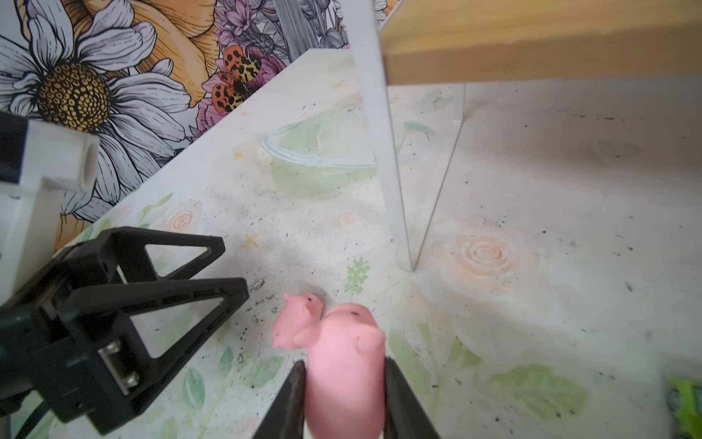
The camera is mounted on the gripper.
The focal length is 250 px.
Is the spot at pixel [434, 374] at a shallower depth than the pale pink pig toy seen at [346, 353]? Return a boolean.
=> false
From where this photo was taken, how far away is the spot at pixel [388, 326] in inches? Reply in plain English.
=> Roughly 7.8 inches.
Where along the depth axis is the spot at pixel [375, 382], counting from the camera in inches? Reply in plain English.
=> Maybe 3.2 inches.
Of the two, the spot at pixel [622, 331] and the spot at pixel [631, 16], which one is farther back? Reply in plain English.
=> The spot at pixel [622, 331], I'd say.
